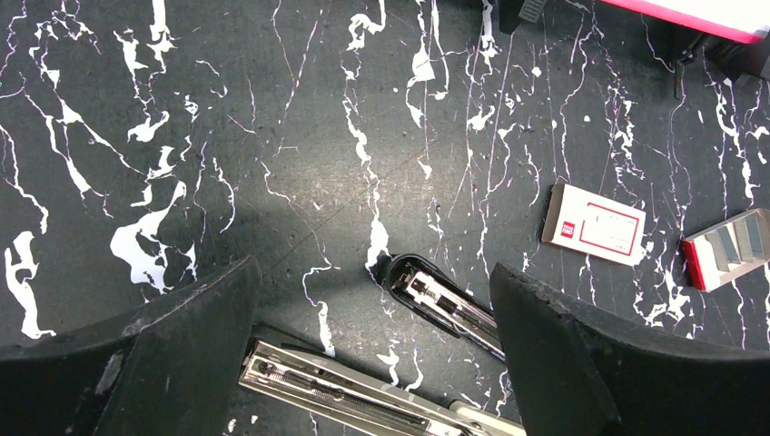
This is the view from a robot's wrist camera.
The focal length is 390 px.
the red label @ (x=567, y=227) sideways distance from gripper: 124 mm to the right
forward gripper travel left to the red label @ (x=567, y=227): 75 mm
